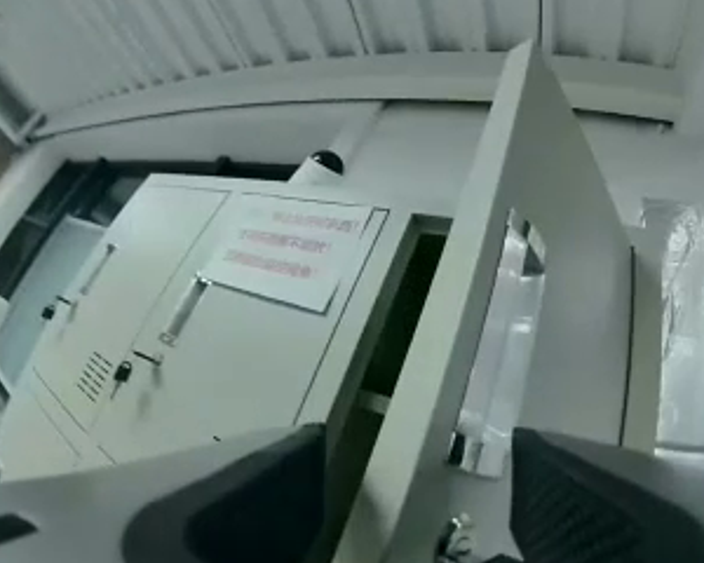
> How far apart are the spot at pixel 256,388 and the spot at pixel 261,425 in real space, point to point, in centimeters?
about 4.2 centimetres
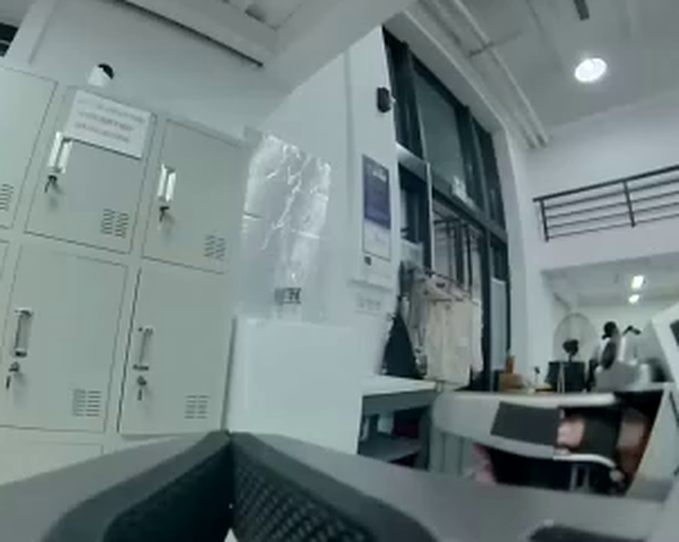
> How far apart are the spot at pixel 284,102 and the lockers at 50,295 in real space, point to point, in centimeters?
about 167.6 centimetres
